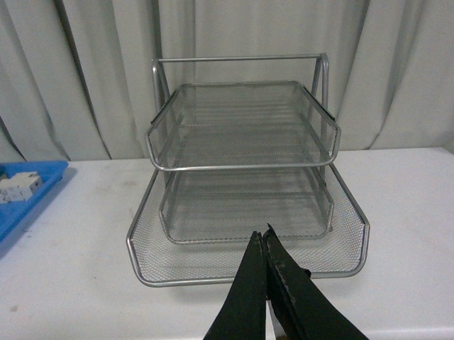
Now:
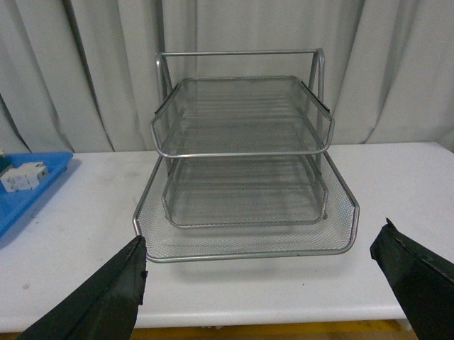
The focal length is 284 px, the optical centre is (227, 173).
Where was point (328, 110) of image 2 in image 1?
[333, 119]
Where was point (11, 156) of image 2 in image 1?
[4, 165]
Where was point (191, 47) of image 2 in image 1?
[189, 51]
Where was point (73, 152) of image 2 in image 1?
[68, 160]
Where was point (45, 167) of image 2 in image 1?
[38, 177]
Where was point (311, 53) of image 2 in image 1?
[314, 58]
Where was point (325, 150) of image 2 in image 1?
[331, 162]
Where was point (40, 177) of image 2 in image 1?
[33, 188]
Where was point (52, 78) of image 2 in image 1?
[45, 85]
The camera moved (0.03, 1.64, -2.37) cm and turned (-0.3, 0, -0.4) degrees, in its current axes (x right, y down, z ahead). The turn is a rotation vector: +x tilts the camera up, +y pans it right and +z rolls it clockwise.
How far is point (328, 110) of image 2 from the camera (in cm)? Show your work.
Same point in image 1: (333, 119)
Lens distortion: small
Corrected for the turn = (333, 119) rotated by (0.3, 0, 0.4) degrees = (333, 118)
Parallax in y = 118 - 110 = 8 px, too small to triangulate
Estimated depth ~ 44.8 cm
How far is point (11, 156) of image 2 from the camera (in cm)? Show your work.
Same point in image 1: (4, 165)
Lens distortion: small
Corrected for the turn = (4, 165) rotated by (0.3, 0, 0.4) degrees = (4, 162)
Parallax in x = 4 - 11 = -7 px, too small to triangulate
Estimated depth ~ 72.0 cm
